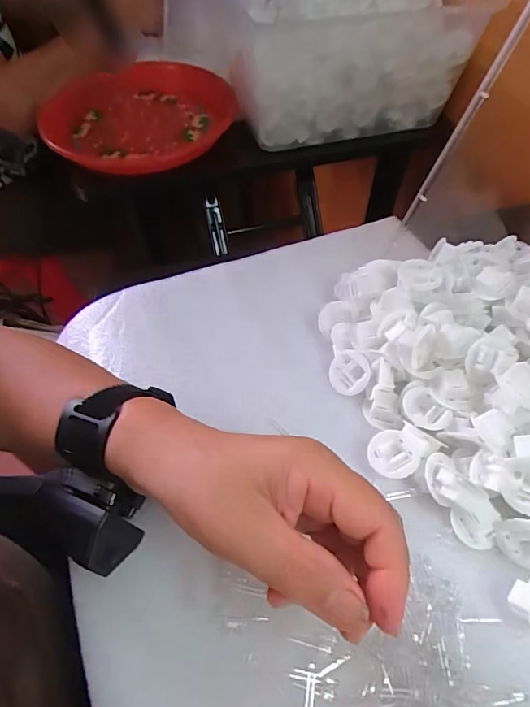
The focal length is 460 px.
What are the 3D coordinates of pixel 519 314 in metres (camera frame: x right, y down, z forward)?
(0.194, -0.030, 0.348)

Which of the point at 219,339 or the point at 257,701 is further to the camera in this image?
the point at 219,339

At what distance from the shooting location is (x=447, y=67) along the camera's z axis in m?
0.531

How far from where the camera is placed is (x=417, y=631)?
249 millimetres

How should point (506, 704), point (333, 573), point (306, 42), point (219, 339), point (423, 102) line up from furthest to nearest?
1. point (423, 102)
2. point (306, 42)
3. point (219, 339)
4. point (506, 704)
5. point (333, 573)

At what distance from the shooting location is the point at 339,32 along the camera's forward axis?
1.499ft

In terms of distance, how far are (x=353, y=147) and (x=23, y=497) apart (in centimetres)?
54.7

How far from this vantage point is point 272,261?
0.429 metres

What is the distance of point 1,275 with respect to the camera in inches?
32.72

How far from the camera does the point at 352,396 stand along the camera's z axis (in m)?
0.341

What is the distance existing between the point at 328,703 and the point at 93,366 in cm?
23.8

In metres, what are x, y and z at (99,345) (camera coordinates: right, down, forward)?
(-0.135, -0.006, 0.371)

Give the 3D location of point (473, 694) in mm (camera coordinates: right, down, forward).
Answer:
(106, 174, 232)

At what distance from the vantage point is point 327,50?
48.5cm

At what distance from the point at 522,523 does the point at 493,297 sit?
0.173 meters

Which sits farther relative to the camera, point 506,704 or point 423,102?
point 423,102

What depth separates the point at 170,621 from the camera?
25.2cm

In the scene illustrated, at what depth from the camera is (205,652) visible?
244 millimetres

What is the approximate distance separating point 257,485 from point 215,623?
111mm

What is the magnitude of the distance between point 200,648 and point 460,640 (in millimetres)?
141

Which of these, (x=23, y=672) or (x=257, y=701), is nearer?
(x=257, y=701)

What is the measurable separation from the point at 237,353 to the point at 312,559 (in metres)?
0.218

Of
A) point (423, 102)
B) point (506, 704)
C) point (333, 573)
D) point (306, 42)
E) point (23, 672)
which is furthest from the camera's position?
point (423, 102)
